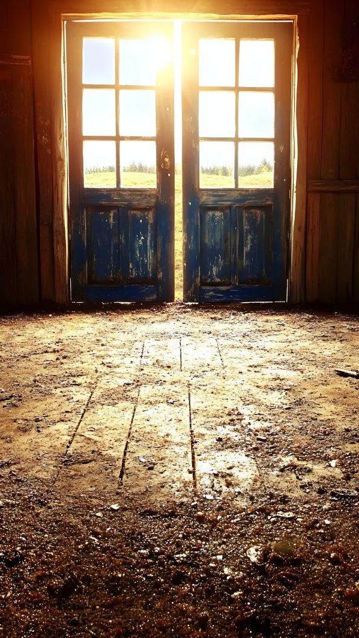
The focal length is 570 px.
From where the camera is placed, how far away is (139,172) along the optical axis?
421 cm

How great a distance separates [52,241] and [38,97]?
1013mm

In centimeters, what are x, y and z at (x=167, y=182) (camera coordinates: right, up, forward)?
(-9, 101, 419)

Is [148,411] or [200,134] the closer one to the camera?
[148,411]

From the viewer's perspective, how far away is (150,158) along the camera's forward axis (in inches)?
166

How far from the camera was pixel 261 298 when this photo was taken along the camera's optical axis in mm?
4362

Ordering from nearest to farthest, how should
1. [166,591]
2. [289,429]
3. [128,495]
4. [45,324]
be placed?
[166,591] → [128,495] → [289,429] → [45,324]

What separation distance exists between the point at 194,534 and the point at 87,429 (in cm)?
71

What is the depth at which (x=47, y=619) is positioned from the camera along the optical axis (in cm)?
103

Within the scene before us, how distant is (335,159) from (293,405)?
2583mm

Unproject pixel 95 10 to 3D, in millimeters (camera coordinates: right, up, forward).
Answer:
(-581, 2124, 3893)

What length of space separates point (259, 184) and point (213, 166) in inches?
14.5

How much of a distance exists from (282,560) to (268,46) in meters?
3.85

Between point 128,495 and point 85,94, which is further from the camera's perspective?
point 85,94

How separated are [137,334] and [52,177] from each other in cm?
148

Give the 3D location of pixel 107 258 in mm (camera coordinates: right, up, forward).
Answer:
(-539, 453, 4270)

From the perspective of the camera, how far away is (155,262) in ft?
14.1

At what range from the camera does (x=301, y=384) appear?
2388 millimetres

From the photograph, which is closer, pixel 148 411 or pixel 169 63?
pixel 148 411

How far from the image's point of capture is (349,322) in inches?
148

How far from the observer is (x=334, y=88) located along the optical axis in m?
4.05

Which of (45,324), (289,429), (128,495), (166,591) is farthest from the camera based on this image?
(45,324)

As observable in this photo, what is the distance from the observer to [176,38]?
4.74 m
